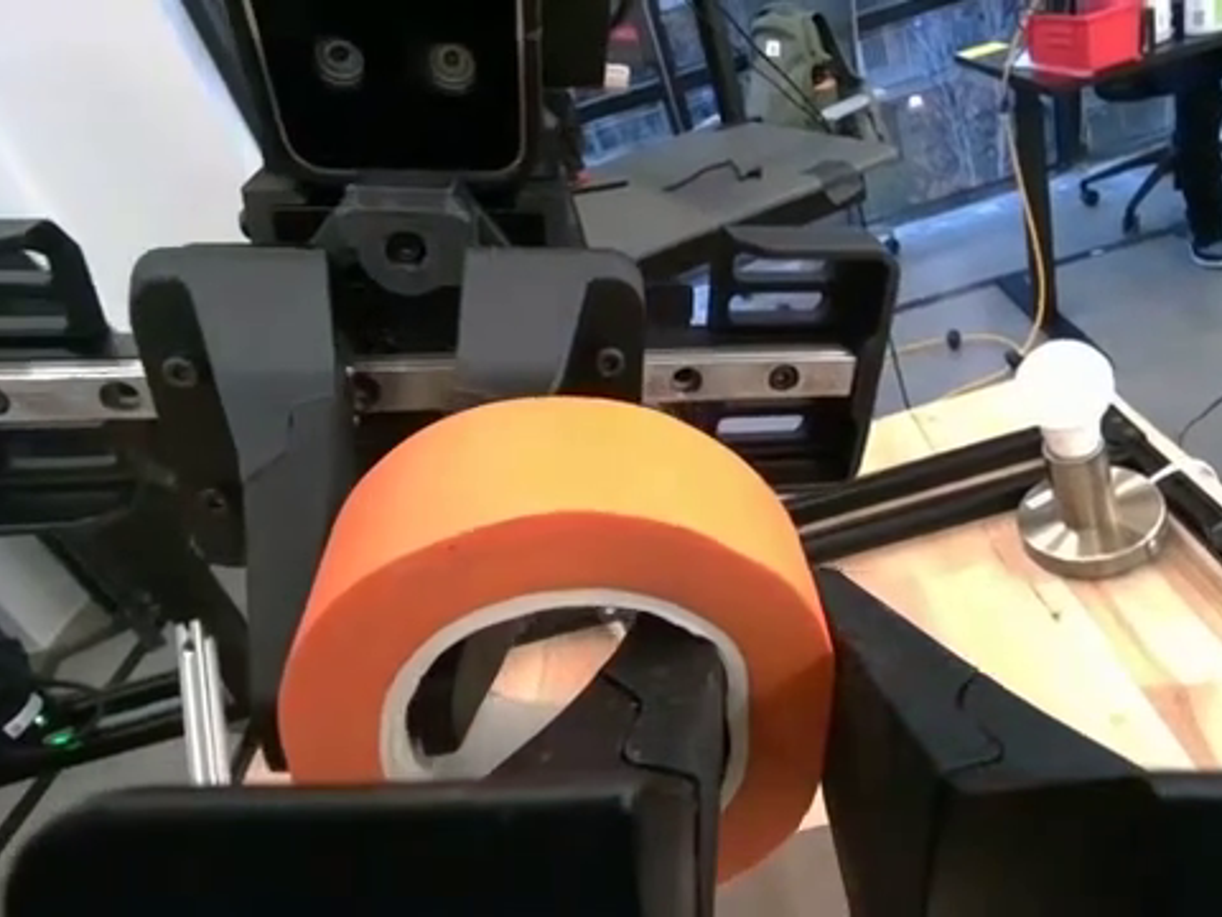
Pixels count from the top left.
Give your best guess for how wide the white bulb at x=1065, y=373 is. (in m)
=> 0.054 m
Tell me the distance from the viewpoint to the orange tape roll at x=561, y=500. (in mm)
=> 77 mm
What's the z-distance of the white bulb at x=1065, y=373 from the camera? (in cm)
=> 51.7 cm
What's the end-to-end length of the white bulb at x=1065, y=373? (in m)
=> 0.077 m
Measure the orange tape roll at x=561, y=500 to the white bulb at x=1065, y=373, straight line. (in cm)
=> 50.8 cm
